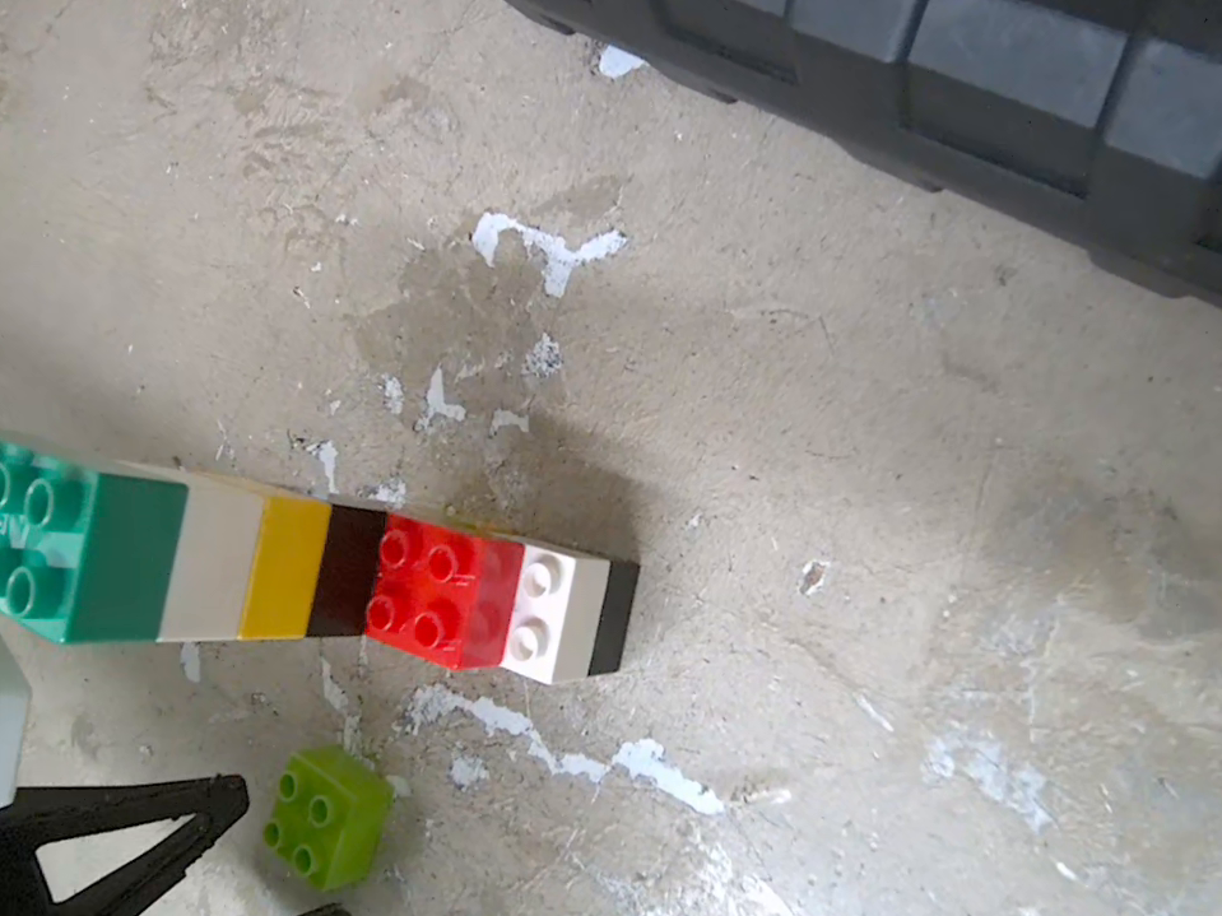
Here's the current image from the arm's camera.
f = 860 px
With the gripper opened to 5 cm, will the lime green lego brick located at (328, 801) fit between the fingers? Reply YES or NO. YES.
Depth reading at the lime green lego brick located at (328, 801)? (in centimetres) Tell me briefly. About 27.6 cm from the camera.
